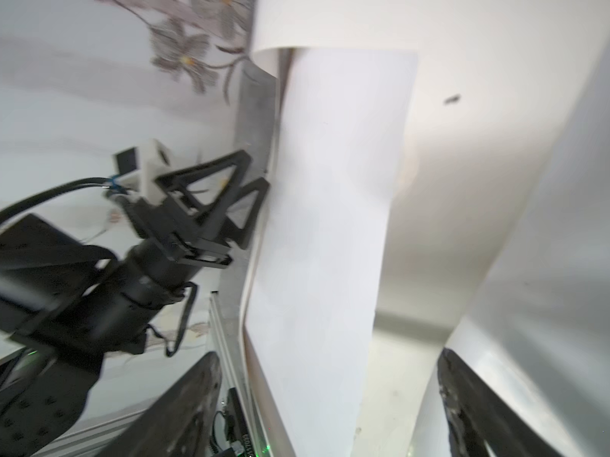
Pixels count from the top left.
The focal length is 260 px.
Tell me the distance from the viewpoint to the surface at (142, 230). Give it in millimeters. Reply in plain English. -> The depth of the surface at (142, 230) is 238mm.
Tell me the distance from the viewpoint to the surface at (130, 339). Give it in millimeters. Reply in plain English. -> The depth of the surface at (130, 339) is 257mm.
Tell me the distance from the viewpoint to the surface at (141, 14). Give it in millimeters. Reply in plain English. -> The depth of the surface at (141, 14) is 384mm.
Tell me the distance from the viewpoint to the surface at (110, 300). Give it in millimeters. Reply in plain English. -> The depth of the surface at (110, 300) is 239mm.
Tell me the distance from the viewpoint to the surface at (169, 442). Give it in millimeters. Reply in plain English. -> The depth of the surface at (169, 442) is 78mm.
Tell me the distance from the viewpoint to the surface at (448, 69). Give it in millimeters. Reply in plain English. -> The depth of the surface at (448, 69) is 77mm.
